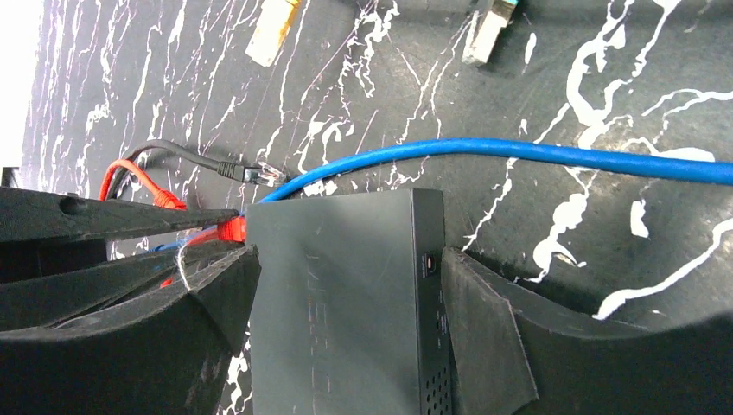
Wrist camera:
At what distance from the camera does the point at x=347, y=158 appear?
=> 18.1 cm.
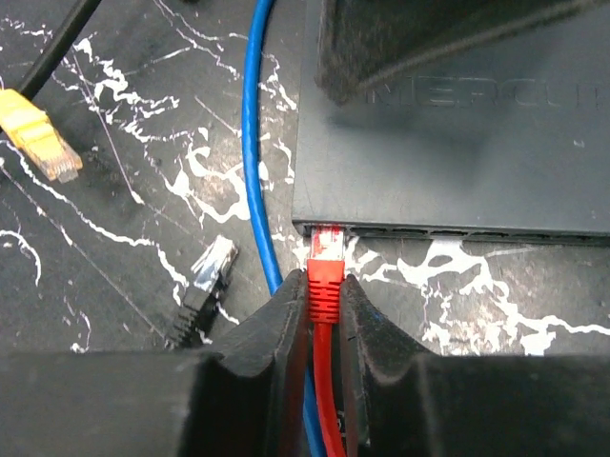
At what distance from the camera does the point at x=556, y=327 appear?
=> 15.2 cm.
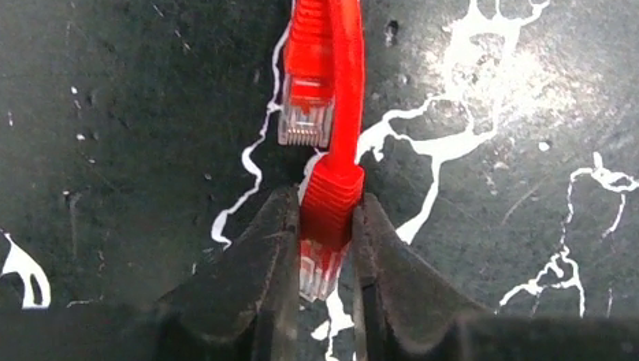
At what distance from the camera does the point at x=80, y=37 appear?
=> 13.6 cm.
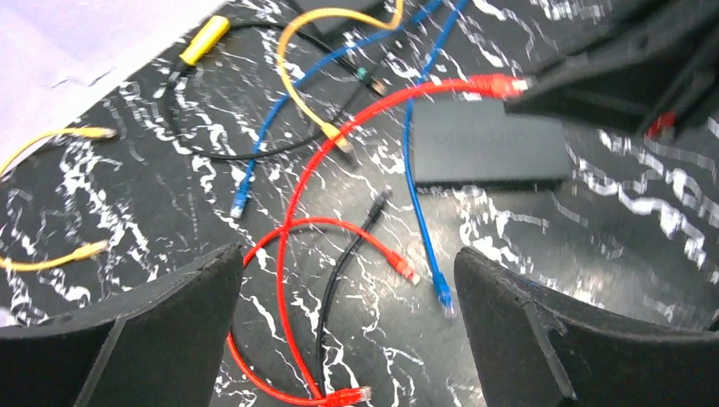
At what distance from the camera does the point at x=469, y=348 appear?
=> 36.0 cm.
